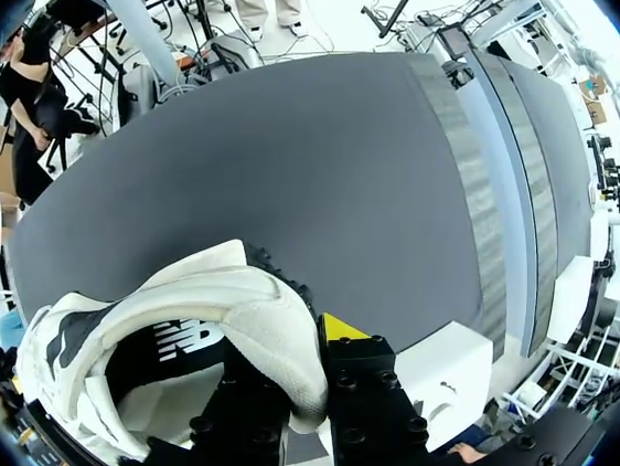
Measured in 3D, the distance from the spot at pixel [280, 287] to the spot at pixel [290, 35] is 172.2 centimeters.
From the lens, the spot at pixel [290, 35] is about 115.6 centimeters away.
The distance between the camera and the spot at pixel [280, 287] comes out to 9.8 centimeters.
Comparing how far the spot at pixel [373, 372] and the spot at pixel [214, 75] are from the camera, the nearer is the spot at pixel [373, 372].
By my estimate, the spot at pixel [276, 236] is 40.2 centimeters from the camera.
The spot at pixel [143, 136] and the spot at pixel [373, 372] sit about 52.3 centimeters from each other.
